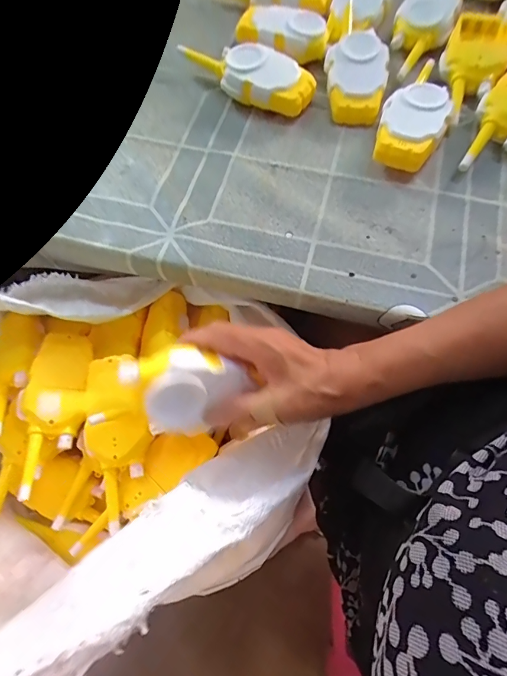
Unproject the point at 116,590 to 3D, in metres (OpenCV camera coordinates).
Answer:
(-0.077, 0.142, 0.219)

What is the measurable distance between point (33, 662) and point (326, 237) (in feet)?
1.163

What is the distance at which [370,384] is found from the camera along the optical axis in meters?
0.280

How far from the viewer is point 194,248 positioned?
364 mm

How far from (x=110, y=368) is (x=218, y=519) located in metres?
0.199

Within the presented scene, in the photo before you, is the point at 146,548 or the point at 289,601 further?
the point at 289,601

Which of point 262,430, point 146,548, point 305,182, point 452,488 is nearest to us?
point 452,488

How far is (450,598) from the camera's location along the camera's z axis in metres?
0.157

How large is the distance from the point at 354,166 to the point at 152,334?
0.911ft

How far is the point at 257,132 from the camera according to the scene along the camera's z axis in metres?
0.416

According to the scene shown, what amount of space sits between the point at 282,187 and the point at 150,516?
312 mm

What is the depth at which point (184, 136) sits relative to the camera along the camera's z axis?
41.2 centimetres

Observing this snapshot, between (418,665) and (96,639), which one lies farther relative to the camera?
(96,639)

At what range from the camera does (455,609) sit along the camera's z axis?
153mm

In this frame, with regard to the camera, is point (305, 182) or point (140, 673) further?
point (140, 673)

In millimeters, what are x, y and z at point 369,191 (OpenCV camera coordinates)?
(115, -145, 387)

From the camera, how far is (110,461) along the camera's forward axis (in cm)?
37.2

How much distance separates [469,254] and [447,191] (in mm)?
71

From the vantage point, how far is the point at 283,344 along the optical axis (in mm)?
286

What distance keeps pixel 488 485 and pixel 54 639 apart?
8.98 inches

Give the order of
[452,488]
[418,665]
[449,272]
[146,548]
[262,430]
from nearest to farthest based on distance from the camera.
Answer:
[418,665]
[452,488]
[146,548]
[262,430]
[449,272]

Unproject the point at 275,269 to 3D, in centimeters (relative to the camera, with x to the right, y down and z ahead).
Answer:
(2.0, -6.3, 35.9)

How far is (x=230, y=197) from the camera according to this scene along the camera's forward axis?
38.6 centimetres
